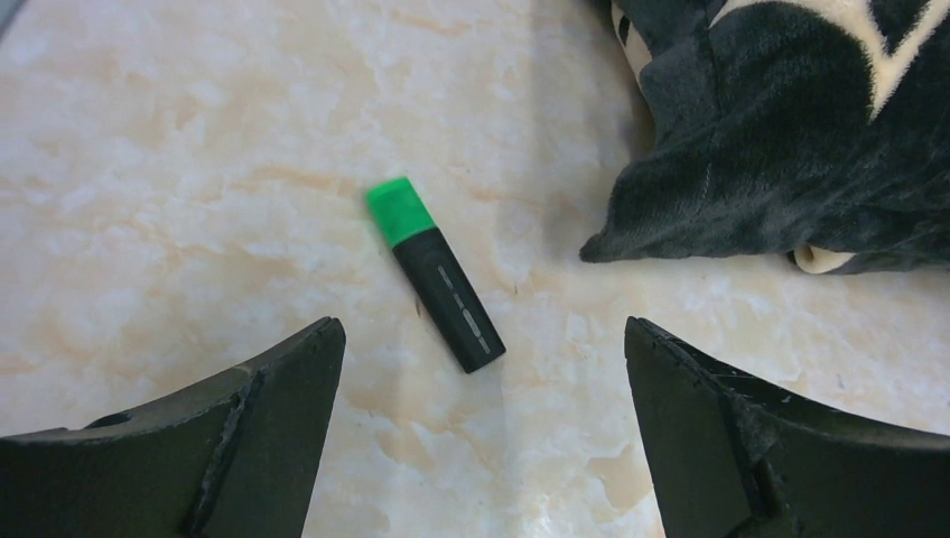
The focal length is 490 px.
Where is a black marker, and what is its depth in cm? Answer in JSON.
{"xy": [427, 260], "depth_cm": 23.7}
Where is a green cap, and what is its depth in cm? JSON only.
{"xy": [393, 202], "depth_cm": 24.4}
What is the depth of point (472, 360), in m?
0.231
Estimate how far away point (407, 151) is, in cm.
27.8
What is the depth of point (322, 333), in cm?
13.2
